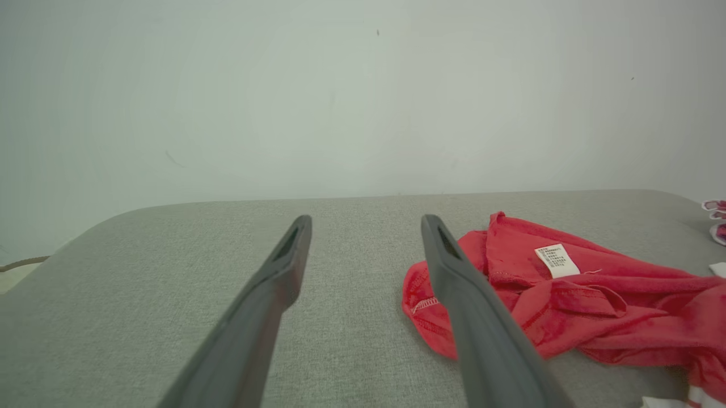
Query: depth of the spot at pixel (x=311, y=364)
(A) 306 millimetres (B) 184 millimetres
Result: (B)
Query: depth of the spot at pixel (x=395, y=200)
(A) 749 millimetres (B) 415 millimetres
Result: (B)
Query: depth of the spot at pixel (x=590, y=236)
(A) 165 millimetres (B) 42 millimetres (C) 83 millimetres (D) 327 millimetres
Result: (D)
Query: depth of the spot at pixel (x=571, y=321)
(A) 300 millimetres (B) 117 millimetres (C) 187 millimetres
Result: (C)
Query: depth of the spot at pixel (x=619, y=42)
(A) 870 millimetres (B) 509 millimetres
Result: (B)
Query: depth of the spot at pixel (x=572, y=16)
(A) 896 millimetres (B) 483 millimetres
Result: (B)
